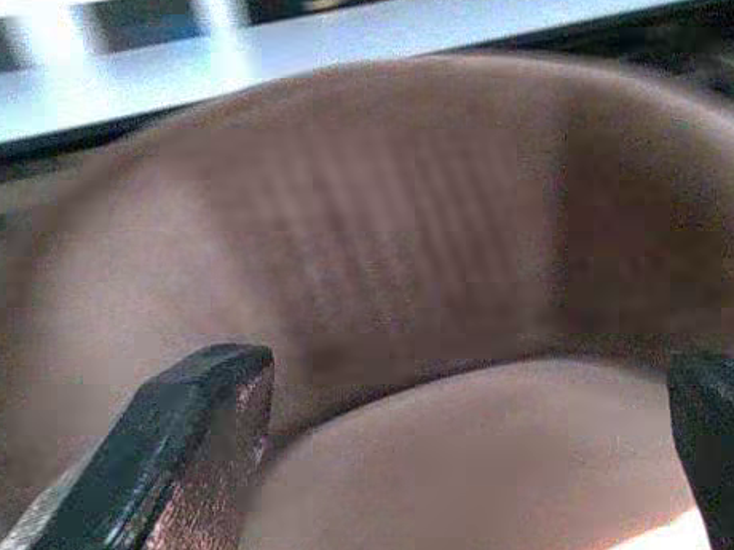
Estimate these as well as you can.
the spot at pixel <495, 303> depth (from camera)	0.783m
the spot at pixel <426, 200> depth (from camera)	0.765m
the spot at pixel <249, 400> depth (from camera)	0.090m
